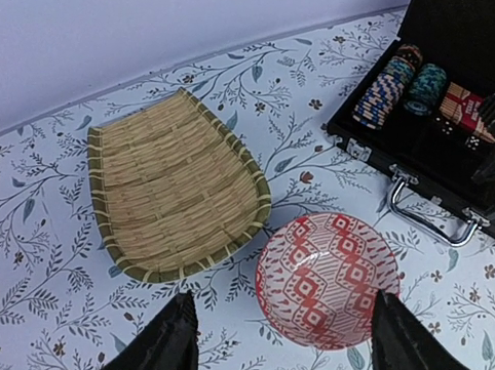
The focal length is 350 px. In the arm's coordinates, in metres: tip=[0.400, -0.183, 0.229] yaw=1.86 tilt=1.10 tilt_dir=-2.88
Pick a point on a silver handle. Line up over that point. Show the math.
Silver handle: at (417, 220)
Going straight down, the gripper lands at: (268, 347)
Offset right in the picture: about 0.153 m
Offset up in the picture: about 0.121 m
Picture right, in the arm's axes = (cos(yaw), sin(yaw)) = (cos(1.86), sin(1.86)) = (-0.285, 0.958)
Picture up, in the arm's axes = (-sin(yaw), cos(yaw)) = (-0.958, -0.285)
Move = offset right * picture right + offset up * picture up = 0.153 * (-0.285, 0.958) + 0.121 * (-0.958, -0.285) = (-0.160, 0.112) m
New position = tip + move = (0.400, -0.183) + (-0.160, 0.112) = (0.240, -0.071) m
Length of the move = sqrt((-0.160)^2 + 0.112^2) = 0.195 m
Lined up before the move (within 0.02 m)? 0.195 >= 0.02, so no
